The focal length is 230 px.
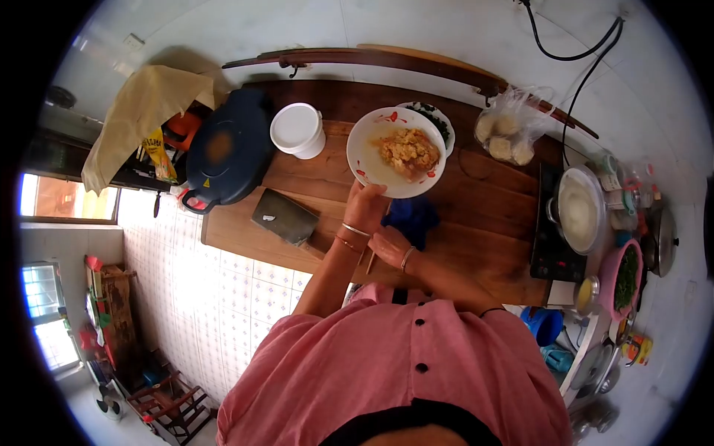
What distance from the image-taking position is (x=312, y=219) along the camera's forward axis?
599 mm

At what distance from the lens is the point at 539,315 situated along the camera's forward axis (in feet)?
3.94

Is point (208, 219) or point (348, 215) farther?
point (208, 219)

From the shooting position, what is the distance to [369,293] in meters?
0.52

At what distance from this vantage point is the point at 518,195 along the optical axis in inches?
23.93

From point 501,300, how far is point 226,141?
936 mm

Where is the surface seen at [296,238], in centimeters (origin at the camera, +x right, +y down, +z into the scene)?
(-20.5, 2.8, 59.5)

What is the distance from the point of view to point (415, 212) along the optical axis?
1.844 ft

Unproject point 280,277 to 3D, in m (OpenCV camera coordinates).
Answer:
(-0.609, 0.327, 1.408)

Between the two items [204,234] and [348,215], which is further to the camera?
[204,234]

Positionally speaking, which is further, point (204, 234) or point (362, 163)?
point (204, 234)

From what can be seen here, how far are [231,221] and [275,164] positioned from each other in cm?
22.9

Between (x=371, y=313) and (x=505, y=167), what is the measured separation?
1.895 feet

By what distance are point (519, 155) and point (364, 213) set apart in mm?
515

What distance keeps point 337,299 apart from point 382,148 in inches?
11.78

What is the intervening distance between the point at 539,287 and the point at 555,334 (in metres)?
1.35

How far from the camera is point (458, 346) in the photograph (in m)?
0.23

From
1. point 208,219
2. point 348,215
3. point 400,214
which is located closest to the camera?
point 348,215

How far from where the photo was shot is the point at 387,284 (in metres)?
0.59

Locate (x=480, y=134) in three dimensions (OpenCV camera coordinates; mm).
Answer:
(310, -270, 571)

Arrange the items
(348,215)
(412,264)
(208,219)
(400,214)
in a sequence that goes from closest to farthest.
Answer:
1. (348,215)
2. (412,264)
3. (400,214)
4. (208,219)

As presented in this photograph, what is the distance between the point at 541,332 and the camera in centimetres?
120.2

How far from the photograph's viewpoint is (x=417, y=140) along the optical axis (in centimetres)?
40.9
